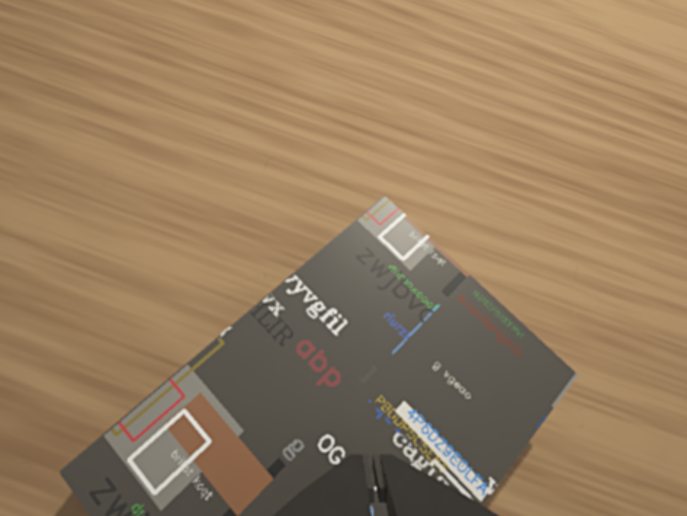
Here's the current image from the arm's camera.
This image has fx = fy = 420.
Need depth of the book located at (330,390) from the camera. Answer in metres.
0.165 metres
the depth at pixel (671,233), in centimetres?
25.1 centimetres
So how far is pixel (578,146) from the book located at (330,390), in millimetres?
223 millimetres
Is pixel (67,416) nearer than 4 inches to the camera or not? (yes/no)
no
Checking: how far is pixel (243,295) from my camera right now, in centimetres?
20.4 centimetres
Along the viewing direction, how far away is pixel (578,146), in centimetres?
26.8 centimetres
